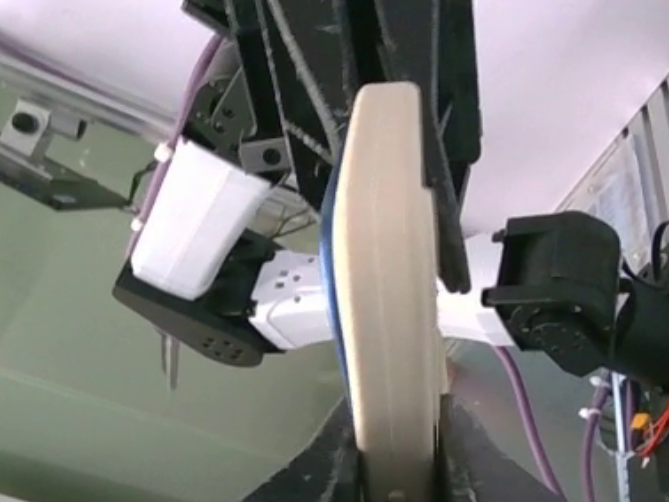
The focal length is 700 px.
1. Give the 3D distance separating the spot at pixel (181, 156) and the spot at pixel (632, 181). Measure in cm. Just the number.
42.8
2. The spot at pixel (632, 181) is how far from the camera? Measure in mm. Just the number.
627
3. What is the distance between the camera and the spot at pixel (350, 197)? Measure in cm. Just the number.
9.0
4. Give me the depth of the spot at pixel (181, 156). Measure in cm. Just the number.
39.1
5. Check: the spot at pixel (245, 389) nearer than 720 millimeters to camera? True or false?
false
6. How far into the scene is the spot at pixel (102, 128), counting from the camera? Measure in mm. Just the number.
844
